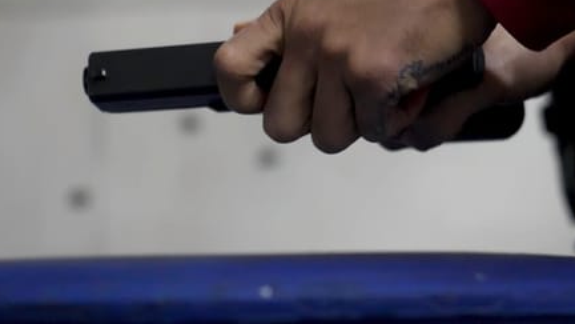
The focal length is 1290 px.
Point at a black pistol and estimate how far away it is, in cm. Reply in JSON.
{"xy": [200, 86], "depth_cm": 59.8}
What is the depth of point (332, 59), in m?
0.54
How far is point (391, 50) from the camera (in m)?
0.53
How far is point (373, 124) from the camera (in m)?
0.56
